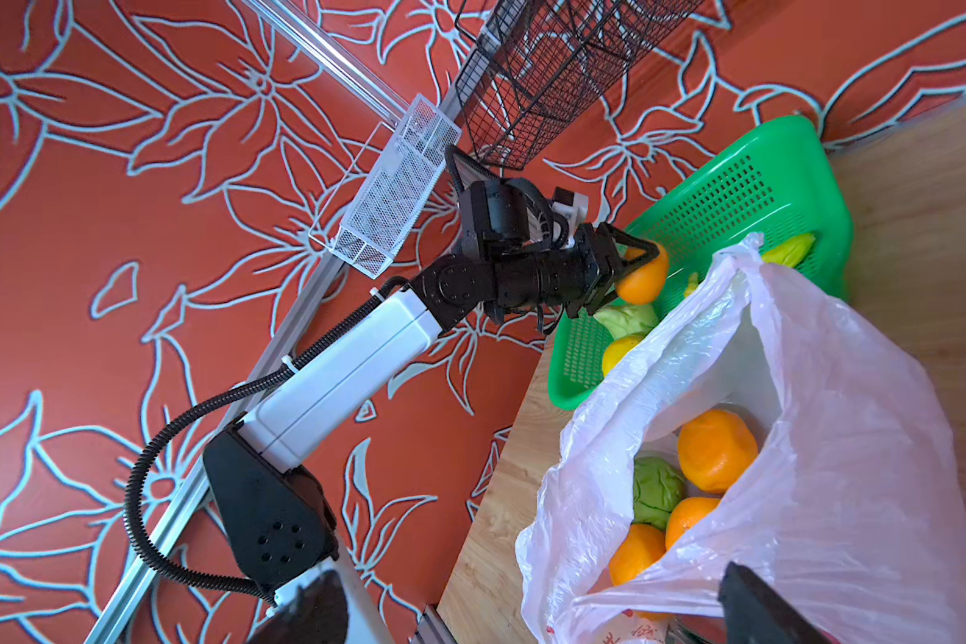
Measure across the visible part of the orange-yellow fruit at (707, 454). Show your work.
Real size ≈ 7.2 cm
Edges: (686, 476), (742, 420)
Size in the image = √((742 - 686)² + (476 - 420)²) = 79 px
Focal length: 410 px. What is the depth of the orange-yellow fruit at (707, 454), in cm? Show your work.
Depth = focal length · real size / size in the image = 410 · 7.2 / 79 = 37.4 cm
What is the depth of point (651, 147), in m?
0.636
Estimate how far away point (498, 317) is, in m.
0.441
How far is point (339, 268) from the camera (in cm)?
70.6
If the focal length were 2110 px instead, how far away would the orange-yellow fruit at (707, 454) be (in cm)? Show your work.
Depth = focal length · real size / size in the image = 2110 · 7.2 / 79 = 192.3 cm
